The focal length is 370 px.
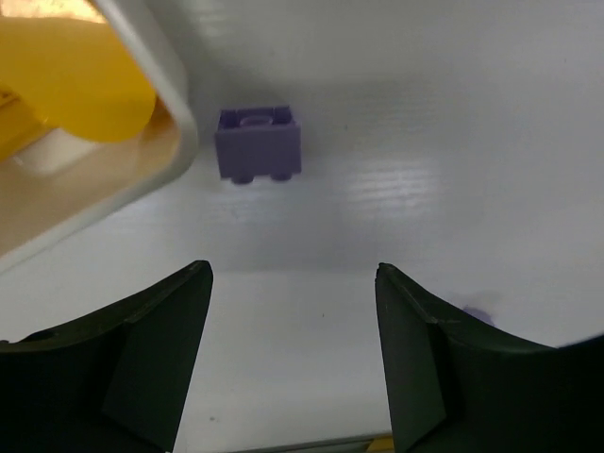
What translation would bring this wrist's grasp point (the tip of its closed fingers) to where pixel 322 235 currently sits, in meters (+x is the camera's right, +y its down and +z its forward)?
(0.017, -0.014, 0.050)

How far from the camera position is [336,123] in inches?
6.62

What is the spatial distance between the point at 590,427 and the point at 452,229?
0.592 feet

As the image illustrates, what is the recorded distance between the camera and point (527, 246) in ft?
0.732

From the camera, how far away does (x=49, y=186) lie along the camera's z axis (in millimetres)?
151

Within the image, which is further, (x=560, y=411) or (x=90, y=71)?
(x=90, y=71)

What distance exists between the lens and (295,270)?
209 millimetres

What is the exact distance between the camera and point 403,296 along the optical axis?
103mm

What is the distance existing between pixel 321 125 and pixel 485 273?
0.470ft

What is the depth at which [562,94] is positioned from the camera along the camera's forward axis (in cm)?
17.5

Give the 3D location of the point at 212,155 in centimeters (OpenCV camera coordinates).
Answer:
(-4.1, -3.4, 16.9)

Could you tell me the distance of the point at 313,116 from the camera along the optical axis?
0.165m

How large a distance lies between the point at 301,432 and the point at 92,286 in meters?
0.200

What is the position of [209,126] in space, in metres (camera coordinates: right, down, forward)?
(-0.041, -0.045, 0.162)

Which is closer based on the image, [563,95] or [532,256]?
[563,95]

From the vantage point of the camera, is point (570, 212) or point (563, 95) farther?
point (570, 212)

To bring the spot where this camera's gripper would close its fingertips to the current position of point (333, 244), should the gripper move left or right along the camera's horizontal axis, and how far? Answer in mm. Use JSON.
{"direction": "right", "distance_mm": 23}

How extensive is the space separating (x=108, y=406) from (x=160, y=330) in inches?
1.07

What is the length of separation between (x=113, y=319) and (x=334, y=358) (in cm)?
19.0

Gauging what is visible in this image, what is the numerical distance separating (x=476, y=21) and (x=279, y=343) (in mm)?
201

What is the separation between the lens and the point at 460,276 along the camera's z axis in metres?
0.228

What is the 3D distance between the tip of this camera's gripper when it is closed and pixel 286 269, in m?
0.059

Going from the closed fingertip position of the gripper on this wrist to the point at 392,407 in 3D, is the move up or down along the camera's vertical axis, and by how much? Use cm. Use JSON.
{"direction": "down", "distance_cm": 3.9}

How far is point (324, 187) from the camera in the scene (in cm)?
18.4

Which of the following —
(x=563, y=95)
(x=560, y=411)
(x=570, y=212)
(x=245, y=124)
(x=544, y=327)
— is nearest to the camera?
(x=560, y=411)

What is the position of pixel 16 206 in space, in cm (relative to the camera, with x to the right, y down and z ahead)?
(-10.8, -0.9, 13.9)

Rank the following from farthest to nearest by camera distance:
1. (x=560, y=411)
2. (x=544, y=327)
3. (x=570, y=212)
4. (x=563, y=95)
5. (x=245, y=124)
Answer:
(x=544, y=327) > (x=570, y=212) > (x=563, y=95) > (x=245, y=124) > (x=560, y=411)
